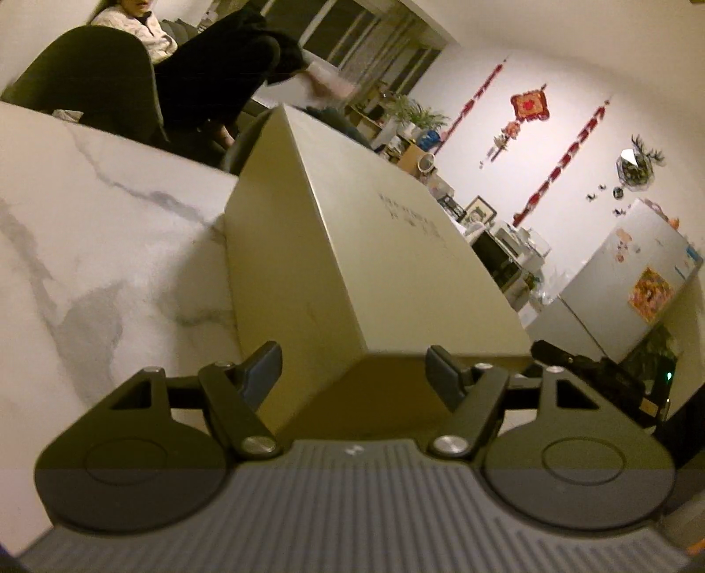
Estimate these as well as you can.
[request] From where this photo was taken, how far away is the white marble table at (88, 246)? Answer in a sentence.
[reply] It's roughly 0.7 feet from the lens.
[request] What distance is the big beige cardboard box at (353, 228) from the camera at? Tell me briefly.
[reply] 0.7 feet, roughly.
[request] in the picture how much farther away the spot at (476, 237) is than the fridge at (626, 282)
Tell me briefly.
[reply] Looks like 3.7 feet.
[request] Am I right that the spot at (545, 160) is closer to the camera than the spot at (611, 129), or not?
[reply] No.
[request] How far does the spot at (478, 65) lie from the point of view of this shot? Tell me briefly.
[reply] Depth: 10.0 feet.
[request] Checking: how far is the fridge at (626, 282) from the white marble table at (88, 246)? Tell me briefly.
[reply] Roughly 6.0 feet.
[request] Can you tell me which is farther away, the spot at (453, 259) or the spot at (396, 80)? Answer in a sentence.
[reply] My answer is the spot at (396, 80).
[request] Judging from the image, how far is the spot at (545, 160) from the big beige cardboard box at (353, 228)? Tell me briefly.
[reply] About 9.2 feet.
